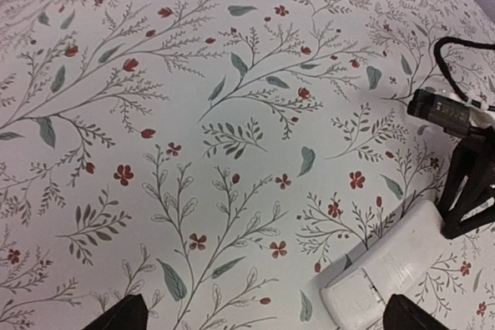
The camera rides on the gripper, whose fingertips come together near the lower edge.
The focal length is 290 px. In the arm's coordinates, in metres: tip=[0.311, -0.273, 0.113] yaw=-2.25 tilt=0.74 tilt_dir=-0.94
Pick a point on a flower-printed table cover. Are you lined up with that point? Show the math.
Flower-printed table cover: pixel (212, 144)
Where the gripper would land if it went straight down: (229, 280)
Error right in the image ≈ -0.017 m
Error up in the image ≈ 0.107 m
Image right, in the arm's axes = (cos(yaw), sin(yaw)) = (cos(-2.25), sin(-2.25)) = (-0.628, -0.778)
Image up, in the arm's axes = (-sin(yaw), cos(yaw)) = (0.778, -0.628)
Move = error right * image right + error up * image up = -0.017 * (-0.628, -0.778) + 0.107 * (0.778, -0.628) = (0.094, -0.054) m
New position = tip + move = (0.311, -0.273) + (0.094, -0.054) = (0.405, -0.327) m
Length of the move = sqrt(0.094^2 + (-0.054)^2) = 0.108 m
Lined up (within 0.02 m)? 0.108 >= 0.02, so no
